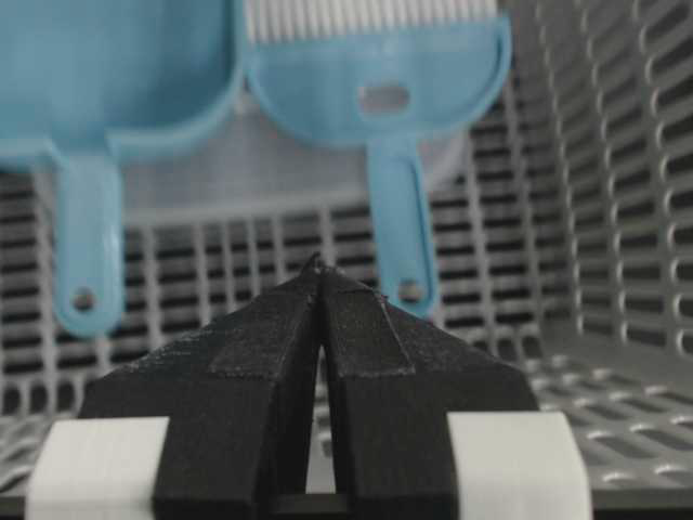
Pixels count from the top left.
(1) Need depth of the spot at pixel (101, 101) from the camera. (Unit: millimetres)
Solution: 315 millimetres.
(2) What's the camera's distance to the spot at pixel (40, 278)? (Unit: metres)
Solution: 0.381 metres.
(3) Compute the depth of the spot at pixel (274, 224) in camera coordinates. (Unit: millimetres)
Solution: 387 millimetres.
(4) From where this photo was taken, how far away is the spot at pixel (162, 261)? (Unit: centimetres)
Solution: 38.6 centimetres.
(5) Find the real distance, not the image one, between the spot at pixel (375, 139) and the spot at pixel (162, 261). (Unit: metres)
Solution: 0.145 metres.
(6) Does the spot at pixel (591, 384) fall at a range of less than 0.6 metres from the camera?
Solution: Yes.
